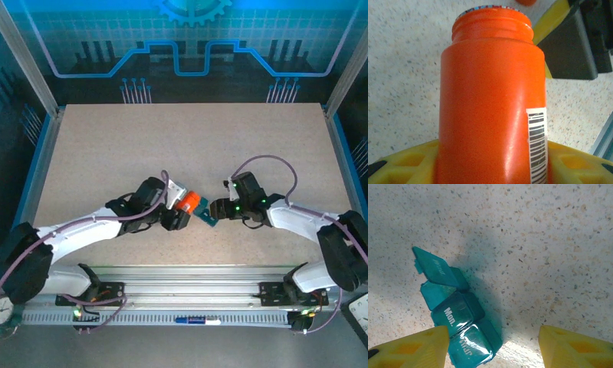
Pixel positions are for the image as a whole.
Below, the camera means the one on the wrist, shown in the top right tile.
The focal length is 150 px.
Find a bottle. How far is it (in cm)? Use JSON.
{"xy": [490, 99], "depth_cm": 5.3}
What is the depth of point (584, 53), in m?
0.114
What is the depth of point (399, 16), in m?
0.188
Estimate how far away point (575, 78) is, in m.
0.129
